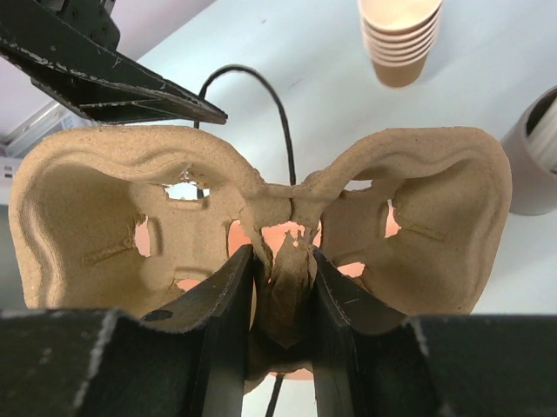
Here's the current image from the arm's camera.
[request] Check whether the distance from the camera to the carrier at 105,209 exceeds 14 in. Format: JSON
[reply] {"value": false}
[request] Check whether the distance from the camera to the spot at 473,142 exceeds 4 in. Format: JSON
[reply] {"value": true}
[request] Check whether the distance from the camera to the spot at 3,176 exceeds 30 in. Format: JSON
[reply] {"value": false}
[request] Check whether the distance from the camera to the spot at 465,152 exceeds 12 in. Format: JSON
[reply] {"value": false}
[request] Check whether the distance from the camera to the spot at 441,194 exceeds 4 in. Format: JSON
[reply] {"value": true}
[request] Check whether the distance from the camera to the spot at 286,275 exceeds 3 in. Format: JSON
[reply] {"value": true}
